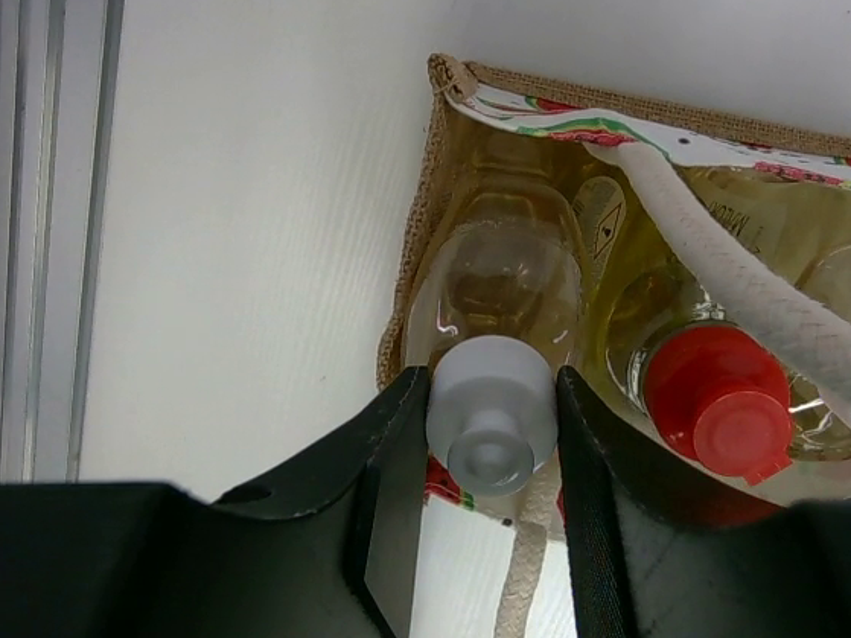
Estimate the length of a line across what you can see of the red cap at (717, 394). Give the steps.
Real size: about 3.5 cm
Opposite edges: (685, 331), (761, 482)
Size in the image = sqrt((761 - 685)^2 + (482 - 331)^2) = 169 px
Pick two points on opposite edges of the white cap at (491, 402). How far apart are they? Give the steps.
Real size: about 3.6 cm
Opposite edges: (491, 335), (491, 495)
Size in the image = 495 - 335 = 160 px
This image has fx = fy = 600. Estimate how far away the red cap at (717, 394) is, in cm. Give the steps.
Distance = focal length * real size / size in the image = 600 * 3.5 / 169 = 12.4 cm
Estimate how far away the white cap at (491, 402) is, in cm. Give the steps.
Distance = focal length * real size / size in the image = 600 * 3.6 / 160 = 13.5 cm
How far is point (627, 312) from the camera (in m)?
0.162
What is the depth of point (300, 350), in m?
0.342
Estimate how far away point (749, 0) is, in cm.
27.4
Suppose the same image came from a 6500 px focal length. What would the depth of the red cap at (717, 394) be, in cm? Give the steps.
Distance = focal length * real size / size in the image = 6500 * 3.5 / 169 = 134.6 cm
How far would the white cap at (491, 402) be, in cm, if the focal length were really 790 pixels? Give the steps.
Distance = focal length * real size / size in the image = 790 * 3.6 / 160 = 17.8 cm
